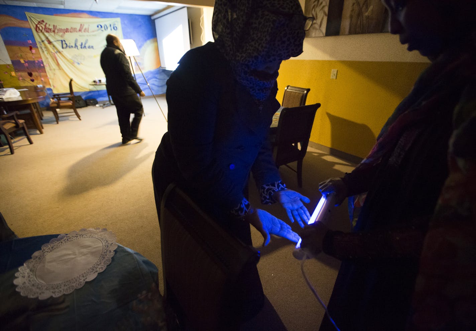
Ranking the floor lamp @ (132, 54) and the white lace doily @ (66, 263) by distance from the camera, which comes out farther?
The floor lamp

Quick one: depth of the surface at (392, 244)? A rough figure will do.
73 cm

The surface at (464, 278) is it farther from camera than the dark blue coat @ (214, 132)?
No

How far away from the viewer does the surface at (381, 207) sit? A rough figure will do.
84 cm

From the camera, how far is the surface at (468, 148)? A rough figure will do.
61 cm

